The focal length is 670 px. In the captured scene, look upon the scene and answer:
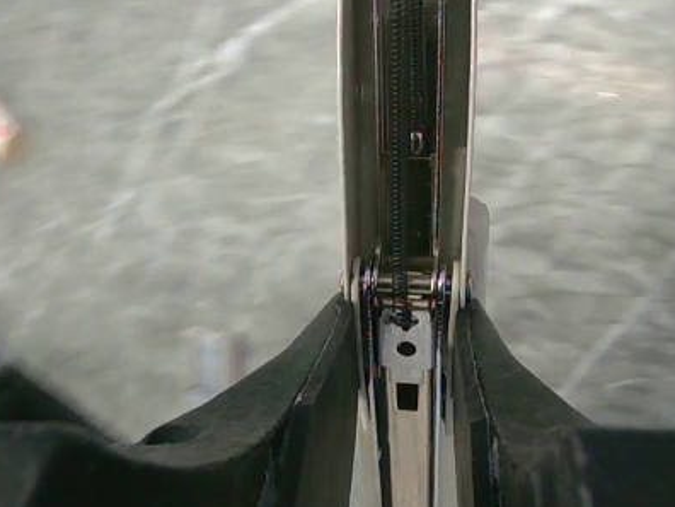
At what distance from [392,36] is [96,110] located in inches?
15.42

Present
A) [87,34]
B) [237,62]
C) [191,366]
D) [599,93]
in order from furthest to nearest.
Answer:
[87,34]
[191,366]
[237,62]
[599,93]

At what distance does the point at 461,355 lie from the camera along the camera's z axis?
0.353 ft

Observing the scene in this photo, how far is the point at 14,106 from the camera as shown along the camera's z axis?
516 mm

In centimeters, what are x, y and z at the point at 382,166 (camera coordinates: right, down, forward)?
(0.8, -1.6, 12.0)

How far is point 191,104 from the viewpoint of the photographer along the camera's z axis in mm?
408

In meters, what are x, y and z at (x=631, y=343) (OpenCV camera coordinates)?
(0.121, 0.038, 0.265)

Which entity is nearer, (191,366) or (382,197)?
(382,197)

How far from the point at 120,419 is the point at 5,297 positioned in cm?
14.8

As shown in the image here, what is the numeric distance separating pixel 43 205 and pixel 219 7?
20.8 cm

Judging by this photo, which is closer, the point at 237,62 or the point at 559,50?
the point at 559,50

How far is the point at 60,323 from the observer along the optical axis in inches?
19.72

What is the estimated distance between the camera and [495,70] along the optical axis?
0.291 m

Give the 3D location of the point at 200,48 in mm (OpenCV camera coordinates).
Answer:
(-79, -120, 401)

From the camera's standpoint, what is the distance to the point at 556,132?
27.7 centimetres

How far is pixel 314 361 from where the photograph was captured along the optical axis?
0.105 m

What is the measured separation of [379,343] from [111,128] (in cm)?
38.6

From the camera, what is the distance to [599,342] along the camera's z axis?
10.74 inches

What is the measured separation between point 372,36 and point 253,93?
27.6 cm

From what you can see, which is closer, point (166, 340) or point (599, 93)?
point (599, 93)

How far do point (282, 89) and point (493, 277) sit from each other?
0.511 ft

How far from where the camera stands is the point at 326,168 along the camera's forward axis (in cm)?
35.2

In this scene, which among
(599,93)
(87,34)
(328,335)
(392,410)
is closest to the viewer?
(392,410)
